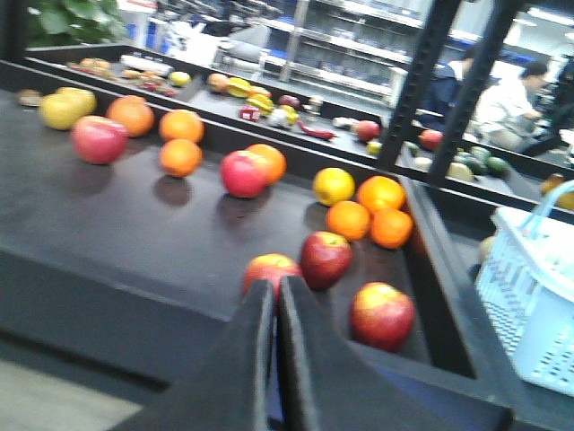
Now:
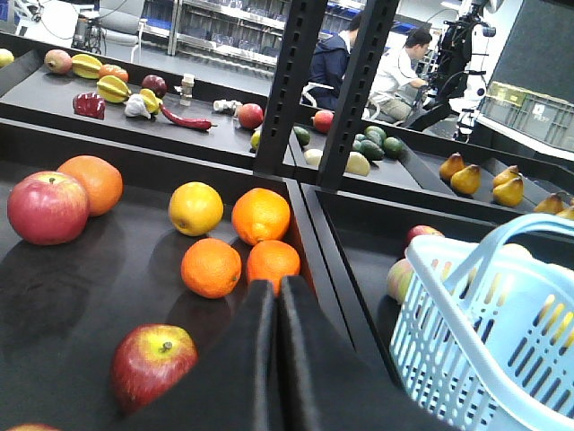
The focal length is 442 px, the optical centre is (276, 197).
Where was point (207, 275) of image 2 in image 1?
[346, 222]
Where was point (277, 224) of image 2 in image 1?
[393, 202]
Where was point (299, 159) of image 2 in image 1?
[409, 163]
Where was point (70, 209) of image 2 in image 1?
[259, 174]
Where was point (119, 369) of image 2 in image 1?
[308, 249]
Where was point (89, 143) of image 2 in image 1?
[257, 138]
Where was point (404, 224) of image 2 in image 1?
hidden
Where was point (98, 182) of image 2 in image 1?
[271, 162]
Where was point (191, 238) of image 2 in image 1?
[328, 207]
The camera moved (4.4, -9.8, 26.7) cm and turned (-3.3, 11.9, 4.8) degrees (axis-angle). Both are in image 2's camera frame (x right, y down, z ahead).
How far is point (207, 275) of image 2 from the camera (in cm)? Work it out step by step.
Same point in image 1: (346, 222)
Lens distortion: small
Corrected for the turn = (346, 222) rotated by (3.3, -11.9, -4.8) degrees = (254, 194)
Parallax in y = 194 - 275 = -81 px
Pixels from centre = 194 - 197 = -3 px
Depth = (focal length * move down - pixels from centre * move ahead) / parallax = (442 * (-9.8) - (-3) * 26.7) / (-81) = (-4331.6 - (-80.1)) / (-81) = -4251.5 / (-81) = 52.5 cm
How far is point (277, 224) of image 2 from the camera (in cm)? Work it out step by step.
Same point in image 1: (393, 202)
Lens distortion: small
Corrected for the turn = (393, 202) rotated by (3.3, -11.9, -4.8) degrees = (298, 171)
Parallax in y = 171 - 224 = -53 px
Pixels from centre = 171 - 197 = -26 px
Depth = (focal length * move down - pixels from centre * move ahead) / parallax = (442 * (-9.8) - (-26) * 26.7) / (-53) = (-4331.6 - (-694.2)) / (-53) = -3637.4 / (-53) = 68.6 cm
